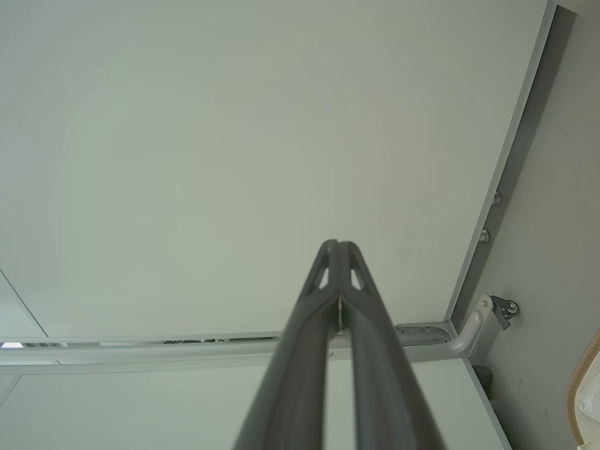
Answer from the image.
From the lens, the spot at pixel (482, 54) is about 51 cm away.
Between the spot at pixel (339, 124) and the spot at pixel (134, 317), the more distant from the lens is the spot at pixel (134, 317).
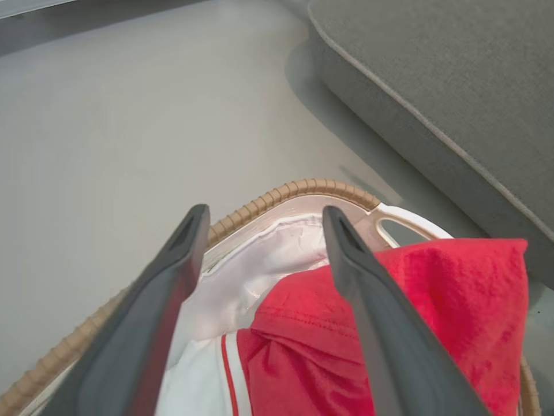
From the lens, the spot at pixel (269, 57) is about 49 cm away.
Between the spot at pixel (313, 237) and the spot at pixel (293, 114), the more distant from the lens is the spot at pixel (293, 114).
